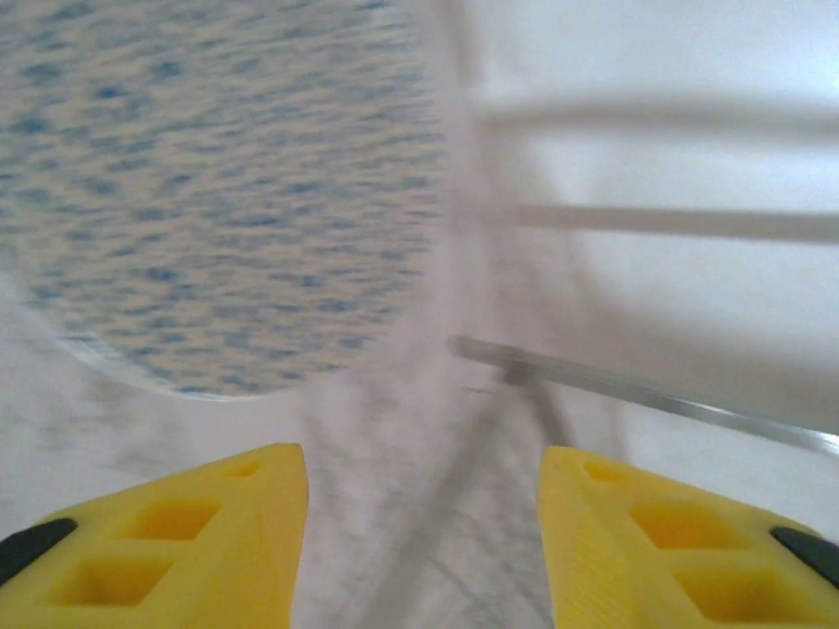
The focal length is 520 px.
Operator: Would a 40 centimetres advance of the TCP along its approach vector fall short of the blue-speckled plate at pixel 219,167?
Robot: No.
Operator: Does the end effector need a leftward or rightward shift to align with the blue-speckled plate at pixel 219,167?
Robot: left
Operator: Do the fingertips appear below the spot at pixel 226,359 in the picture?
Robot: Yes.
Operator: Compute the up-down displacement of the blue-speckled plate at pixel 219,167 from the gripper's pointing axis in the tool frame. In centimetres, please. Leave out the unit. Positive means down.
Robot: -1.3
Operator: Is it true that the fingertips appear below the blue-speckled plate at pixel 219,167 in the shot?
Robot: Yes.
